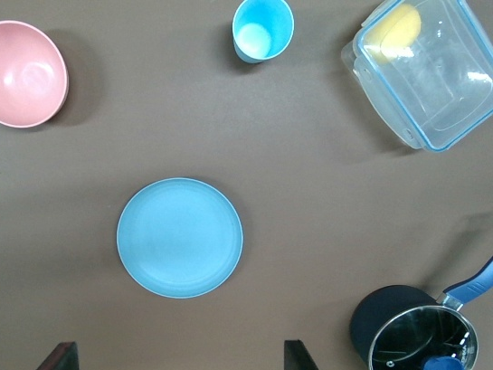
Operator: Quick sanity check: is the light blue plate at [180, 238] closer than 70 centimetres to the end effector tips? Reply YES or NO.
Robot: YES
